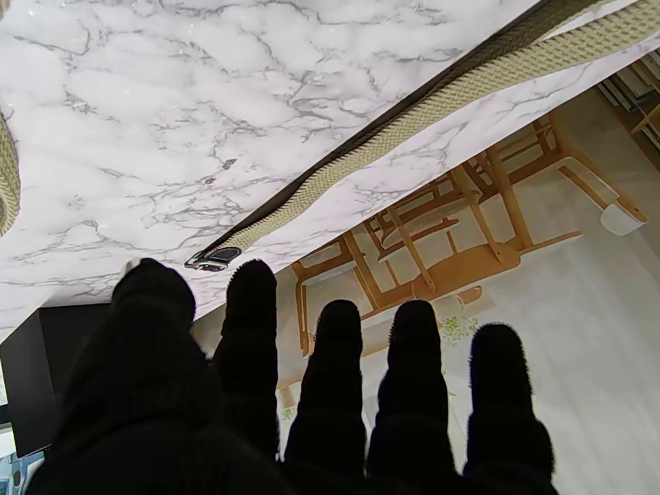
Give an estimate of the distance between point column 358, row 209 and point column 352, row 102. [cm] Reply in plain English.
Straight-line distance, point column 358, row 209 to point column 352, row 102: 21.9 cm.
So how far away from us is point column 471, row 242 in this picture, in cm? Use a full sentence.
Point column 471, row 242 has a depth from the camera of 64.3 cm.
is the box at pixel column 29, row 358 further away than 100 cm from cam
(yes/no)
no
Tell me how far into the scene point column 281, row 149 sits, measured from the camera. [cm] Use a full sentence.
From the viewpoint of this photo, point column 281, row 149 is 30.3 cm away.
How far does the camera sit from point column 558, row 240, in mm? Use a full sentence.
Point column 558, row 240 lies at roughly 594 mm from the camera.
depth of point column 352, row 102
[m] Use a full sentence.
The camera is separated from point column 352, row 102 by 0.279 m.
